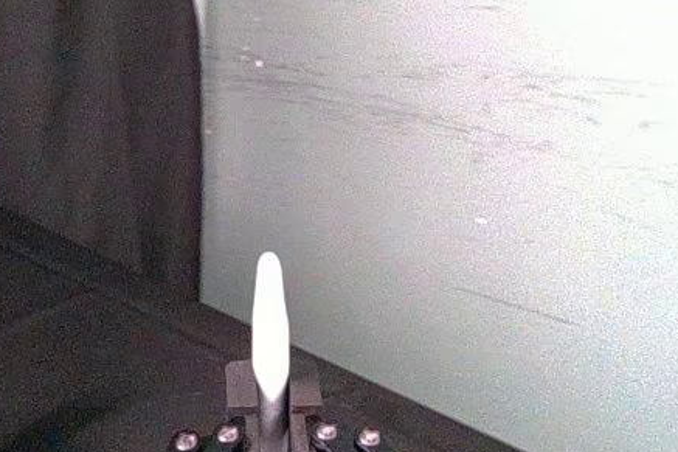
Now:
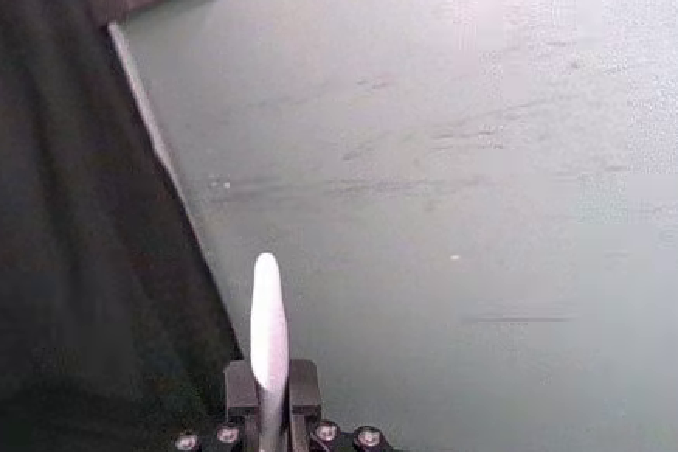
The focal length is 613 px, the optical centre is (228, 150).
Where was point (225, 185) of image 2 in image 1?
[257, 63]
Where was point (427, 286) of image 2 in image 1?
[433, 240]
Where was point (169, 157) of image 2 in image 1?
[205, 12]
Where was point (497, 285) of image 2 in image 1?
[511, 262]
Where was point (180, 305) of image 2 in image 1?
[158, 171]
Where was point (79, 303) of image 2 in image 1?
[55, 129]
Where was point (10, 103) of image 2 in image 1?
out of view
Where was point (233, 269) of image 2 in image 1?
[228, 155]
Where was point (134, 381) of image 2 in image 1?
[81, 231]
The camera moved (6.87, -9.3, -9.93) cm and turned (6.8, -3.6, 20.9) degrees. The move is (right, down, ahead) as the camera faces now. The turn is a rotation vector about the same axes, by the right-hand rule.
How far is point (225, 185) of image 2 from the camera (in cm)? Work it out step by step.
Same point in image 1: (257, 63)
Lens distortion: small
Corrected for the turn = (257, 63) rotated by (-6.8, 3.6, -20.9) degrees = (275, 123)
Shift in y = 123 - 185 = -62 px
Pixels from centre = 123 - 150 = -27 px
Depth = (focal length * move down - pixels from centre * move ahead) / shift = (613 * (-9.3) - (-27) * (-9.93)) / (-62) = (-5700.9 - 268.11) / (-62) = -5969.01 / (-62) = 96.3 cm
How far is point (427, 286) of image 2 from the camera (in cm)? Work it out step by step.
Same point in image 1: (433, 240)
Lens distortion: small
Corrected for the turn = (433, 240) rotated by (-6.8, 3.6, -20.9) degrees = (513, 227)
Shift in x = 513 - 427 = 86 px
Pixels from centre = 513 - 228 = 285 px
Depth = (focal length * move right - pixels from centre * move ahead) / shift = (613 * 6.87 - 285 * (-9.93)) / 86 = (4211.31 - (-2830.05)) / 86 = 7041.36 / 86 = 81.9 cm
